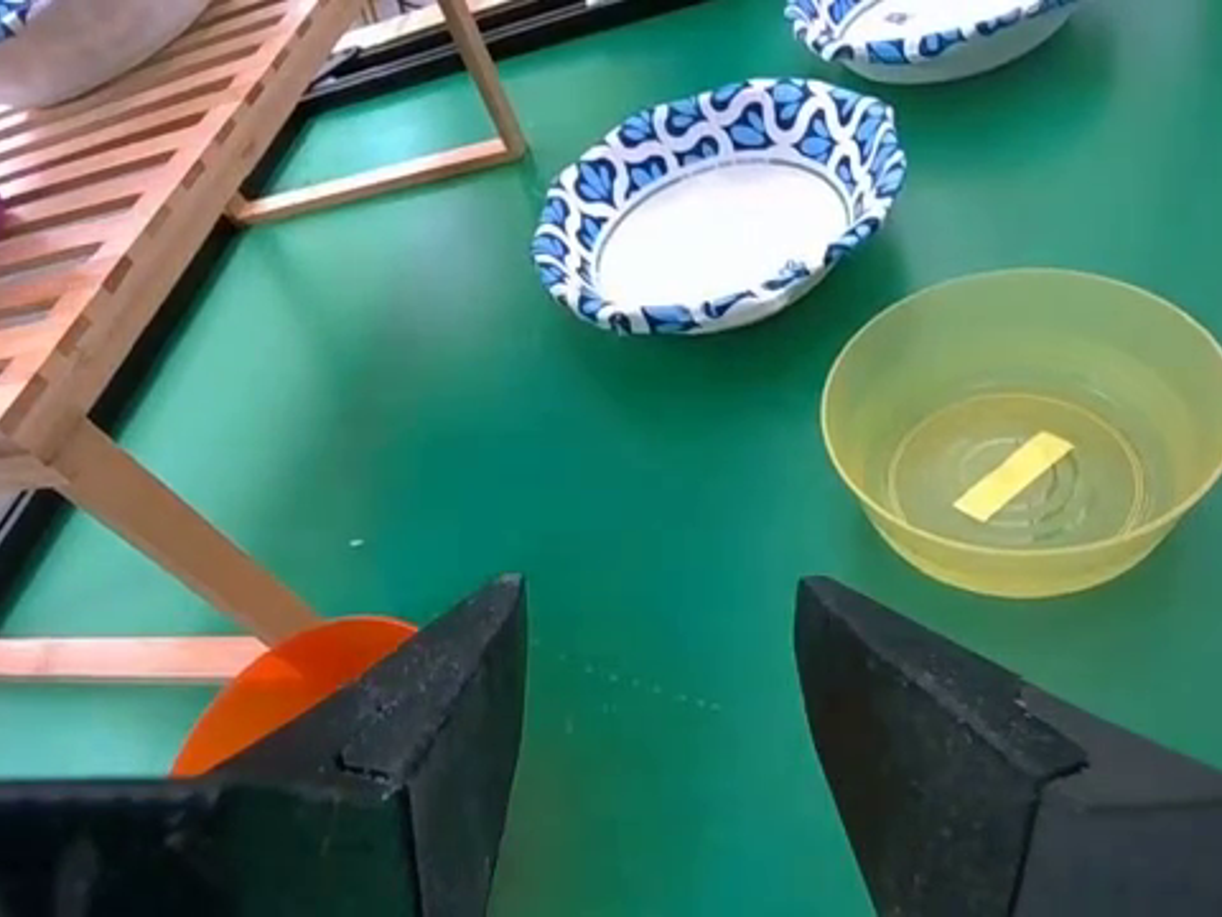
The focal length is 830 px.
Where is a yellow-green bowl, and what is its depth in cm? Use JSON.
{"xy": [1014, 355], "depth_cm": 30.5}
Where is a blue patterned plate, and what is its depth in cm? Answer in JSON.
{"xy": [724, 194], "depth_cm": 46.0}
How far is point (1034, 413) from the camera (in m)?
0.306
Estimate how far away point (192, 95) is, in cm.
35.2
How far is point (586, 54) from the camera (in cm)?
65.2
